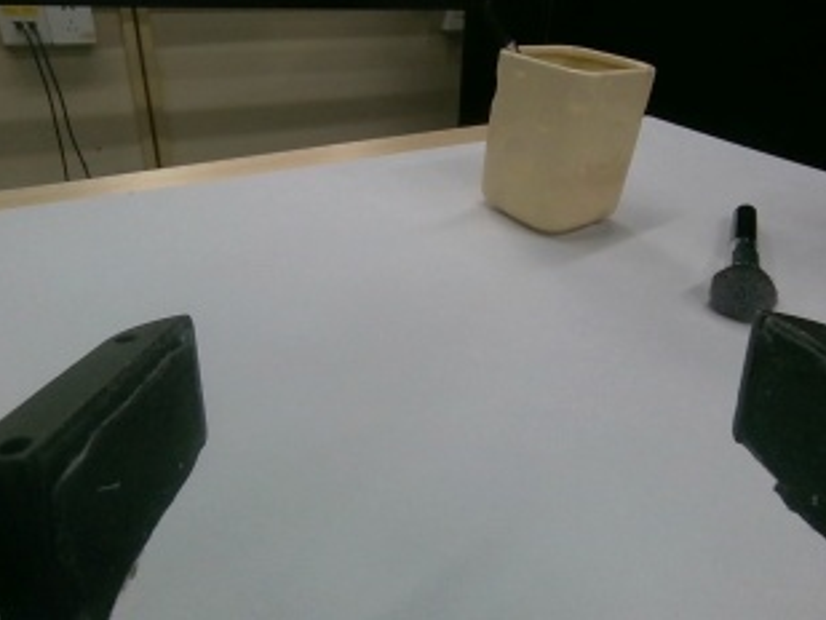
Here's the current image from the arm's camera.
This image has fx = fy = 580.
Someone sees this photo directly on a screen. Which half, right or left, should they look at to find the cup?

right

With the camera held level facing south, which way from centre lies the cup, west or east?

west

